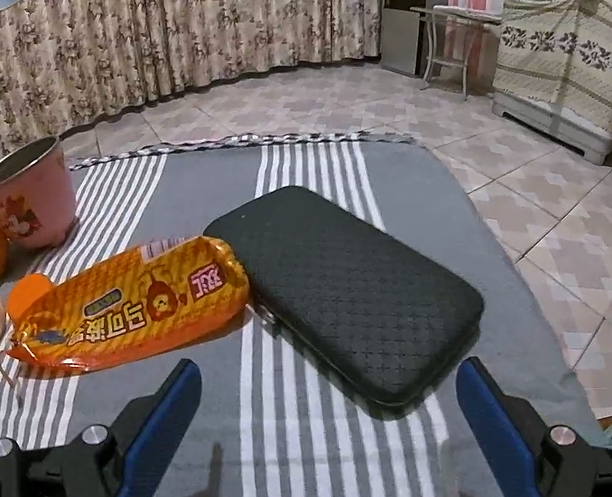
Between the point at (573, 284) and the point at (439, 22), the one more in the foreground is the point at (573, 284).
In terms of distance to the camera, between the point at (76, 3) and the point at (266, 16) the larger belongs to the point at (266, 16).
Of the point at (387, 270) and the point at (243, 22), the camera is closer to the point at (387, 270).
The vector from the point at (387, 179) to the point at (439, 22) has a length of two hundred forty-two centimetres.
